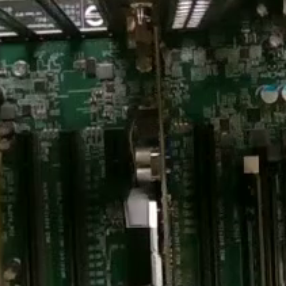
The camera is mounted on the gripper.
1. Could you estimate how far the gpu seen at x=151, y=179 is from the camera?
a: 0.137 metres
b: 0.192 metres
b: 0.192 metres
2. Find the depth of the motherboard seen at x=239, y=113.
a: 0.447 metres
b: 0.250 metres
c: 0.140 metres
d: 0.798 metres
b: 0.250 metres
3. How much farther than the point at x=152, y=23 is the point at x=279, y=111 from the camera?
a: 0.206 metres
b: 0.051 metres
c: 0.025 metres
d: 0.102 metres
b: 0.051 metres
